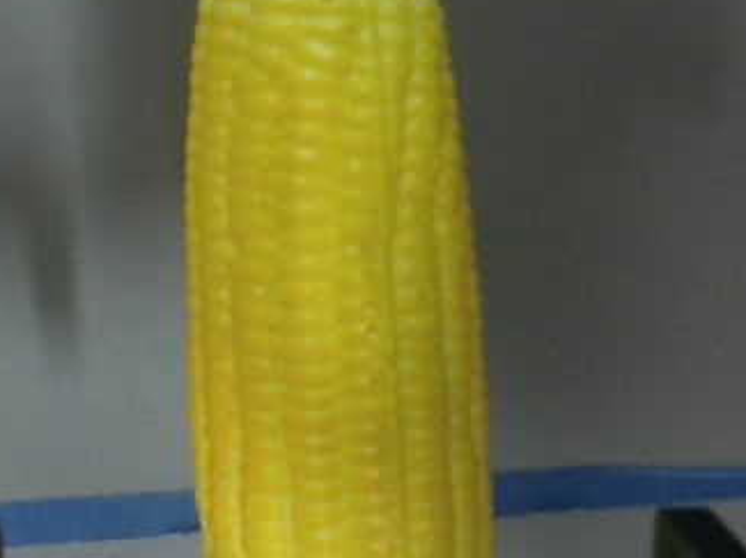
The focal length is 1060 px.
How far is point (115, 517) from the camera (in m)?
0.22
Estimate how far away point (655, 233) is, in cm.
20.8
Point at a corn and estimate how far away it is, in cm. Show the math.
Location: (336, 315)
Endpoints: (186, 227), (466, 213)
Size in pixels = √((466 − 186)² + (227 − 213)²) = 280 px
Real size ≈ 4.5 cm
Depth = focal length × real size ÷ size in pixels = 1060 × 4.5 ÷ 280 = 17.0 cm
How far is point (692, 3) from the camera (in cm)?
19.9
